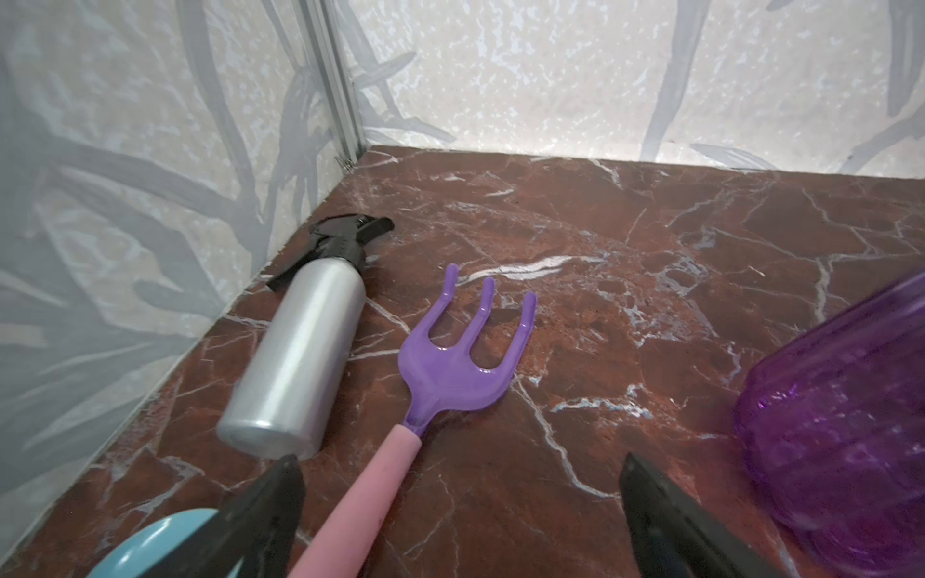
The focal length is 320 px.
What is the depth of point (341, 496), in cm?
16.3
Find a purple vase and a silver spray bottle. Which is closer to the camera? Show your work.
Purple vase: pixel (841, 425), depth ≈ 11.7 cm
Silver spray bottle: pixel (300, 350), depth ≈ 17.6 cm
Compare the depths: 11.7 < 17.6
Answer: purple vase
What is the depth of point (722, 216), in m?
0.295
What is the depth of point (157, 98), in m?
0.246
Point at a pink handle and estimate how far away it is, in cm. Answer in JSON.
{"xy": [370, 494], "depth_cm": 14.8}
